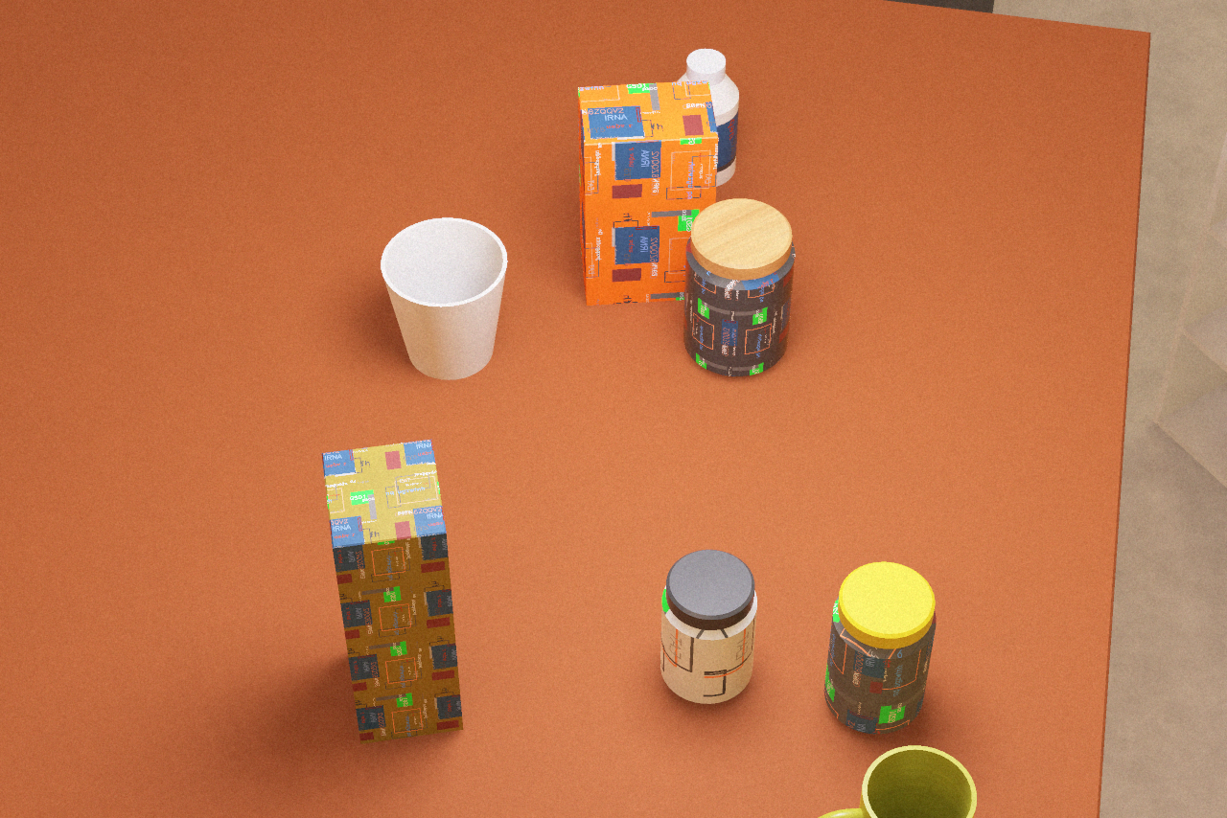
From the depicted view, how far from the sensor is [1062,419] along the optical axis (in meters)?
1.70

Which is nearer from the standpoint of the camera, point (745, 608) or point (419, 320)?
point (745, 608)

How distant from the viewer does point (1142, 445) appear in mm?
2931

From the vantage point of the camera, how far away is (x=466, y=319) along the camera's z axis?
1.67 metres

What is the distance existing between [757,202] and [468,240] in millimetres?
214

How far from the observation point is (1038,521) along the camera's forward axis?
1.64m

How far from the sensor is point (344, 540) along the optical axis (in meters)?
1.36

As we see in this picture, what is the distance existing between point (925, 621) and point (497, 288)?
0.42 m

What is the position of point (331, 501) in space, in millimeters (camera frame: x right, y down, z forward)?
(-167, 55, 1385)

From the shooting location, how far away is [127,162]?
1886 mm

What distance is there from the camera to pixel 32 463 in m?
1.67

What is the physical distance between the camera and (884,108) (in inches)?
75.95

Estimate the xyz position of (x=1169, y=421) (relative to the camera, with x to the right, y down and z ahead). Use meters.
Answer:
(0.699, 0.016, 2.945)

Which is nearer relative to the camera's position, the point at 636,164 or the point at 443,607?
the point at 443,607

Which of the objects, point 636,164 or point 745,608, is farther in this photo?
point 636,164

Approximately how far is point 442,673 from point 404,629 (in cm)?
5.5

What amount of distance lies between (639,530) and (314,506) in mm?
229
